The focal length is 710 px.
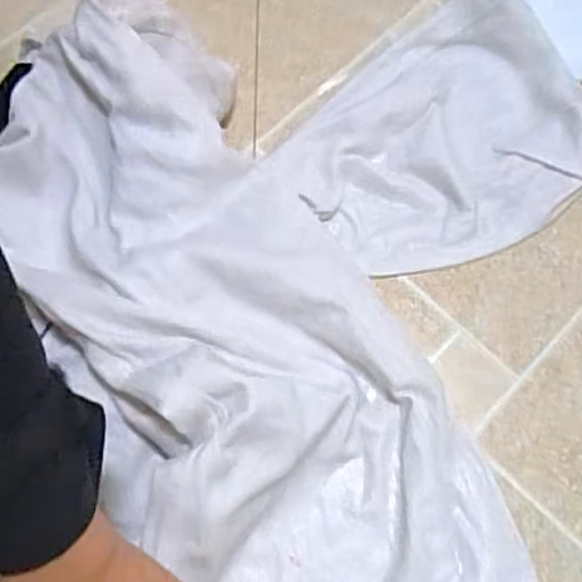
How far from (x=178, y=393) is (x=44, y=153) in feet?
0.659

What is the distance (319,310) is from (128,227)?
0.144 meters

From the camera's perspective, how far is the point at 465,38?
0.568 meters

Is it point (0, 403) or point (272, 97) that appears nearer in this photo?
point (0, 403)

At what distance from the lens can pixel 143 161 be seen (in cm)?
49.3

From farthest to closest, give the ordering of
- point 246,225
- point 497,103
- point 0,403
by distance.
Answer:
point 497,103, point 246,225, point 0,403

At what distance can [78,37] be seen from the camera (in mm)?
494

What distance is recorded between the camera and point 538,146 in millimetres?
532

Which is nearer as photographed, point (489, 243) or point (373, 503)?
point (373, 503)

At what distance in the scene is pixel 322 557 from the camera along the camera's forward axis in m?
0.448

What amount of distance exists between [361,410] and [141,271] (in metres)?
0.171

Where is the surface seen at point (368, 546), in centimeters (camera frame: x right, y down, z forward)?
(4.9, 15.9, 45.0)

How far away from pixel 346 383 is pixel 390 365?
0.032 metres

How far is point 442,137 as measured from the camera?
1.769ft

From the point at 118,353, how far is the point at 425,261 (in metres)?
0.223

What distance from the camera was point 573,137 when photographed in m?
0.517

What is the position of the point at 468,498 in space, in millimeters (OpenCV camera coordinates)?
(116, 133, 458)

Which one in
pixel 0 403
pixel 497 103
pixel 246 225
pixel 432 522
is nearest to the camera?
pixel 0 403

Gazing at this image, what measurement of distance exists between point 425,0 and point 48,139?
13.05 inches

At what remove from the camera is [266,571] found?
1.465ft

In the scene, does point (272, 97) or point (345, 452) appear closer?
point (345, 452)

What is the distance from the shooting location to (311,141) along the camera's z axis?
0.534m

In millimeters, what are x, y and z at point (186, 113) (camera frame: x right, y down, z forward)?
(-71, -124, 494)
